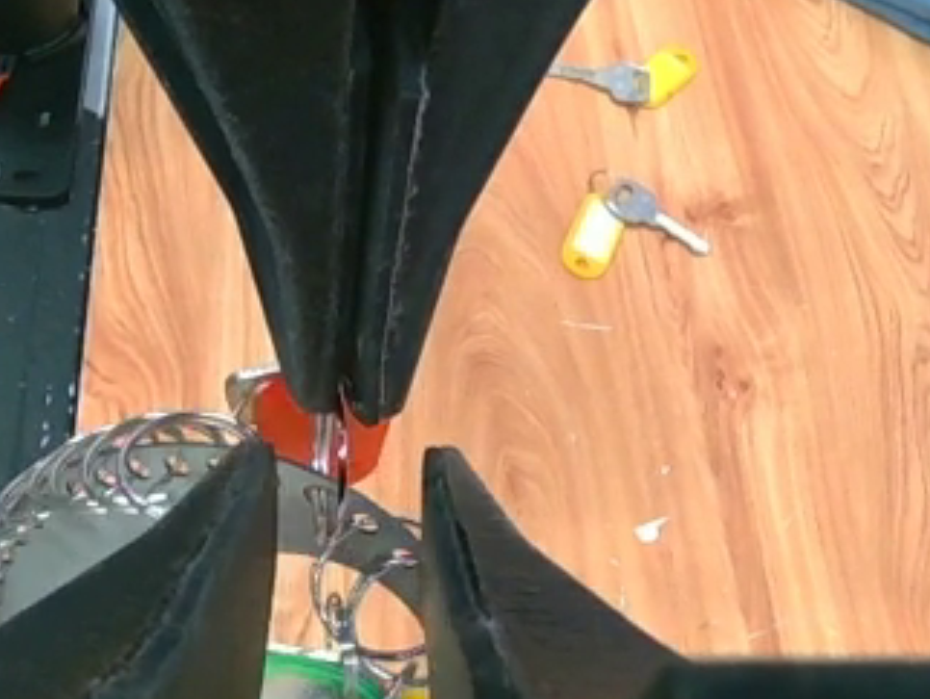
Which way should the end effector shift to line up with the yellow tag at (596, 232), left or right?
Right, as far as I can tell.
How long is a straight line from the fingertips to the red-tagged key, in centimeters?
It's 1.7cm.
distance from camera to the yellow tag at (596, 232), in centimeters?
Close to 51.5cm.
